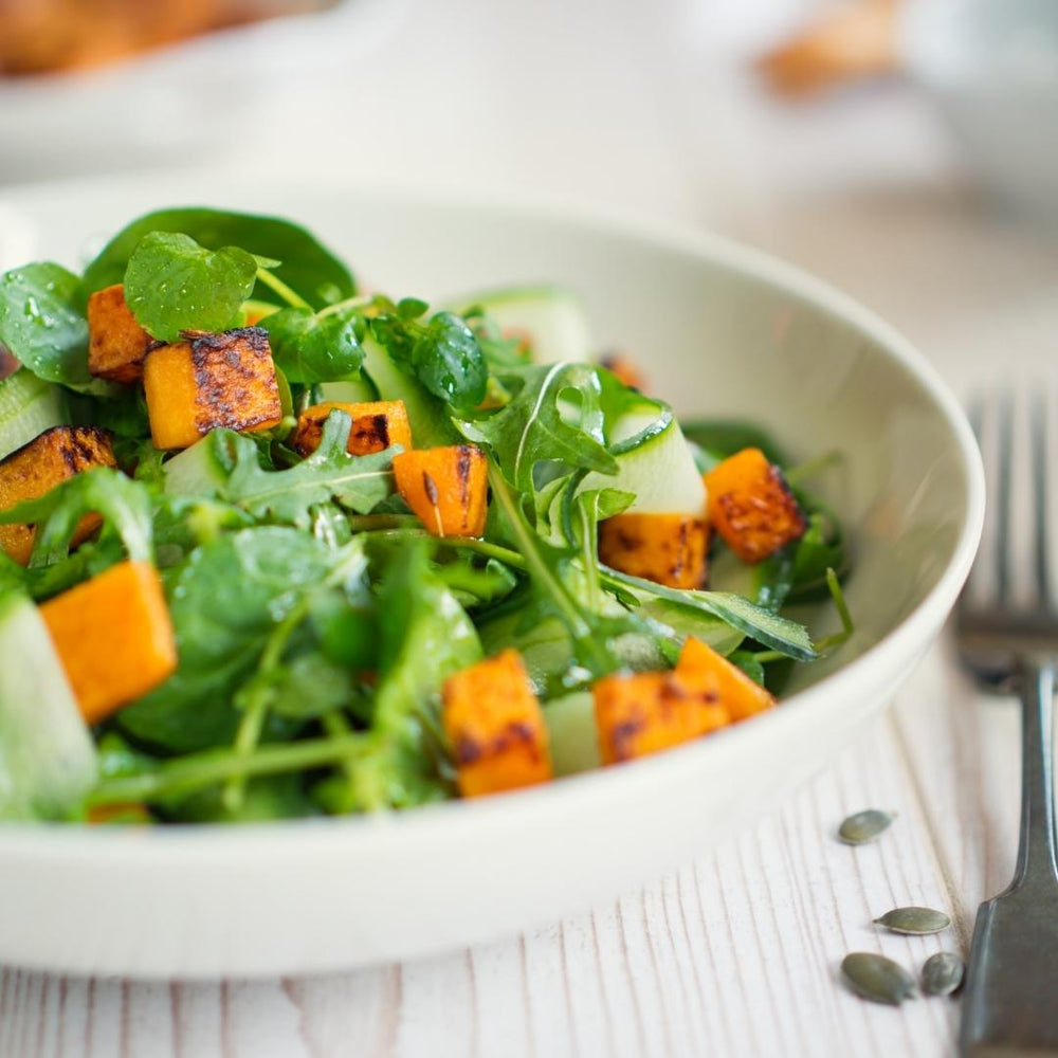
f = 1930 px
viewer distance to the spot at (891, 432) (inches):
14.2
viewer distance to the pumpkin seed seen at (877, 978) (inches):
11.5
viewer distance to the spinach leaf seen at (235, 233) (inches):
14.1
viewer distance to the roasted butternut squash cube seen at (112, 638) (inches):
10.6
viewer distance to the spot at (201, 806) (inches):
10.5
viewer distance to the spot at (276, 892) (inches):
9.6
